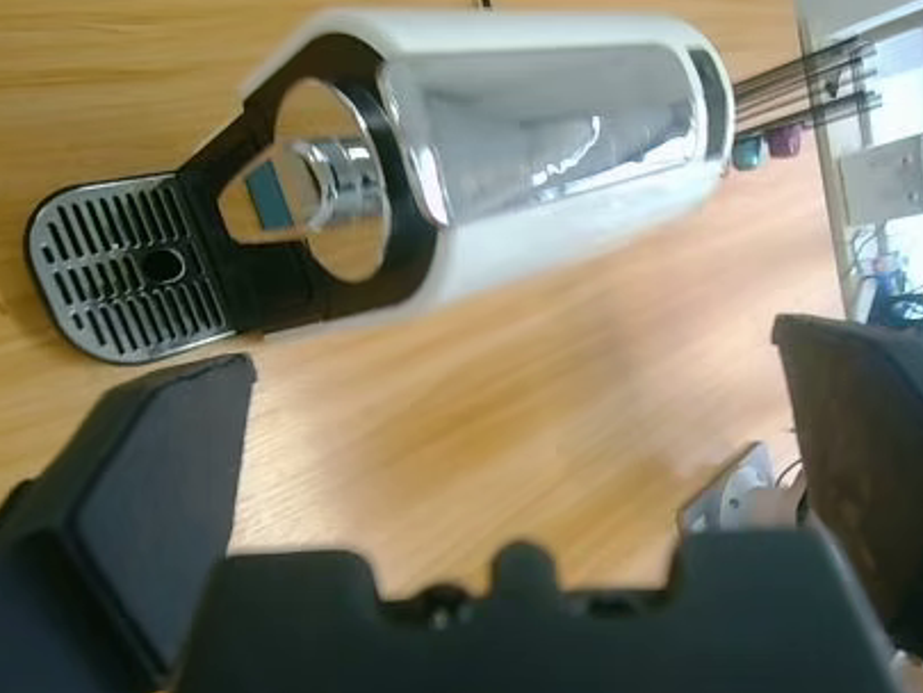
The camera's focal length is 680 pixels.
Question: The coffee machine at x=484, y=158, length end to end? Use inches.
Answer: Looks like 12.7 inches.

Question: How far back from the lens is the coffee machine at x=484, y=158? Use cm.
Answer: Roughly 22.0 centimetres from the viewpoint.

